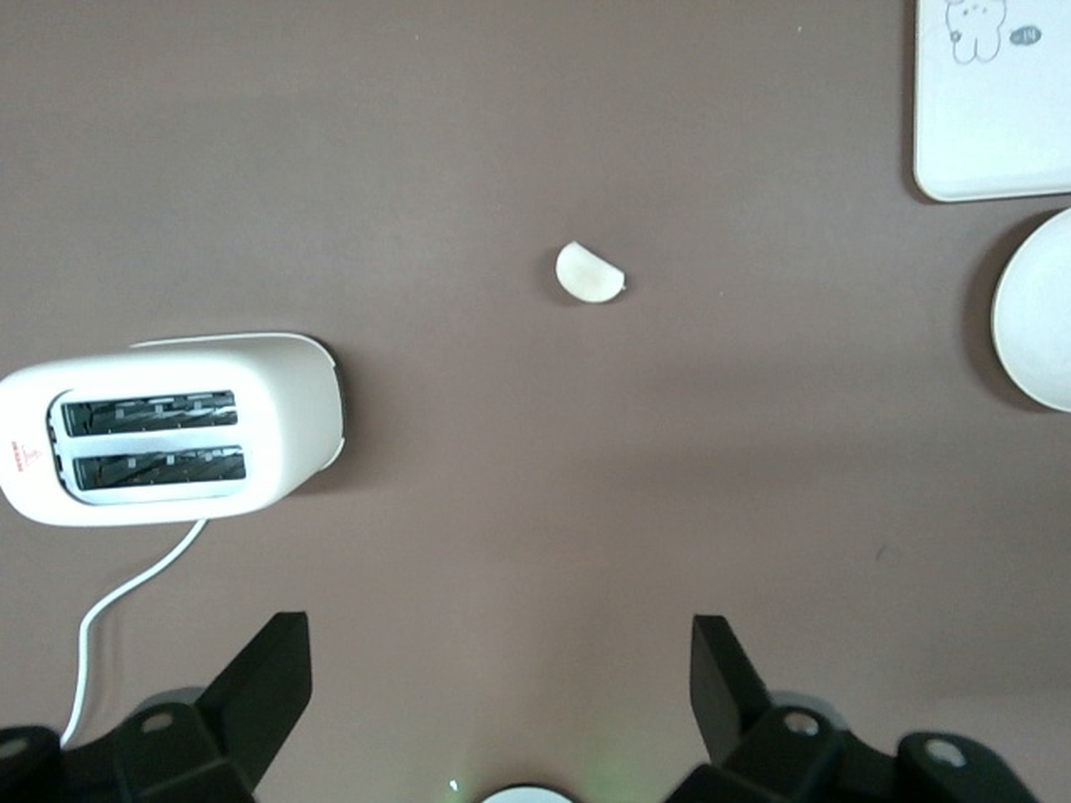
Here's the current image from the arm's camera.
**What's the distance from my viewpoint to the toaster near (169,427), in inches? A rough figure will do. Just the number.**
19

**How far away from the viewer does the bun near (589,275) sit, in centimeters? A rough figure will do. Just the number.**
59

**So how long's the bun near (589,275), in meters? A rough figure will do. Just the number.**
0.06

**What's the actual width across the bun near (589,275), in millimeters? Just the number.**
44

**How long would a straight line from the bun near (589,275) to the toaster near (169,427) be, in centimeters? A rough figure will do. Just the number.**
37

